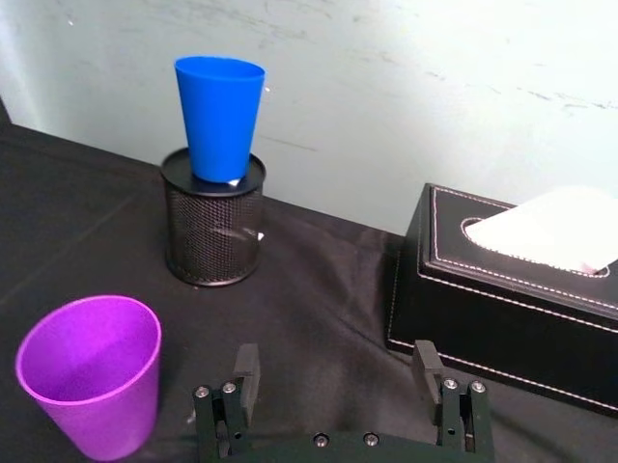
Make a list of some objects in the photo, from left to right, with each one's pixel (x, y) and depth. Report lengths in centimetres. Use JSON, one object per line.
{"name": "purple plastic cup", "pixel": [91, 364], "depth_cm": 22.5}
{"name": "black mesh pen holder", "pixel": [213, 236], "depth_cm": 30.7}
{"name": "blue plastic cup", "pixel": [220, 96], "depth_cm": 25.2}
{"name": "black tissue box", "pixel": [541, 329], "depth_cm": 26.3}

